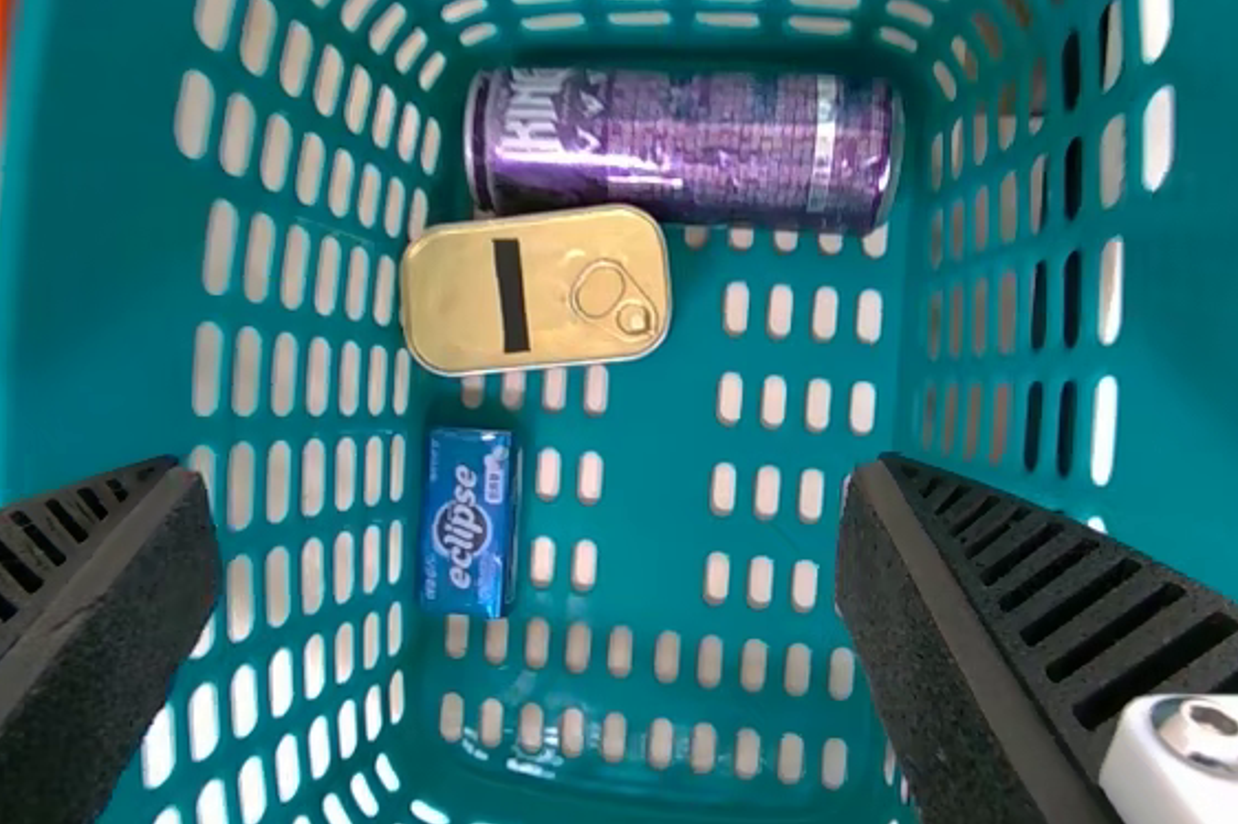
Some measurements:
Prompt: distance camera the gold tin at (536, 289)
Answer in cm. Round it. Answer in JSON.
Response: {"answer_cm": 32}

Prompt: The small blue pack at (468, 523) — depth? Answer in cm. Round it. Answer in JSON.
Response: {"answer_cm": 35}

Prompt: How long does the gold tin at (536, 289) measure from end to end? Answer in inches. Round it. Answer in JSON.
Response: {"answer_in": 4}

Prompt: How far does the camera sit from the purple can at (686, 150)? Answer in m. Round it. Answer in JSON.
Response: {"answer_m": 0.30}

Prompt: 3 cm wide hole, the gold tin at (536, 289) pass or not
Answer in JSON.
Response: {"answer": false}

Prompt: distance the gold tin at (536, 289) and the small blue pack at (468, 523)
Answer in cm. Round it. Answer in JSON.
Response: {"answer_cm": 10}

